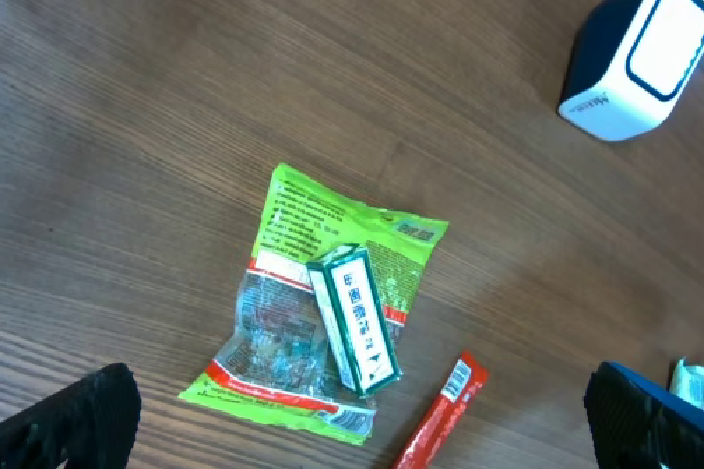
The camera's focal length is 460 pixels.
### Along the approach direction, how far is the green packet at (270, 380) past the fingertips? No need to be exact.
14 cm.

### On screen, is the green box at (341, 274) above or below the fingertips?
Above.

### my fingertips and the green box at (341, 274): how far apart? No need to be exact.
19 cm.

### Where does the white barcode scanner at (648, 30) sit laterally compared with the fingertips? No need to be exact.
23 cm to the right.

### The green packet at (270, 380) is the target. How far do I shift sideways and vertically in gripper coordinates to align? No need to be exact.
6 cm to the left, 14 cm down.

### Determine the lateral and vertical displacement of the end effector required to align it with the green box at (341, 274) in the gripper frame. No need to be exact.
1 cm to the left, 8 cm down.

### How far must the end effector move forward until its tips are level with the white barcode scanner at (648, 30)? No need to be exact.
34 cm.

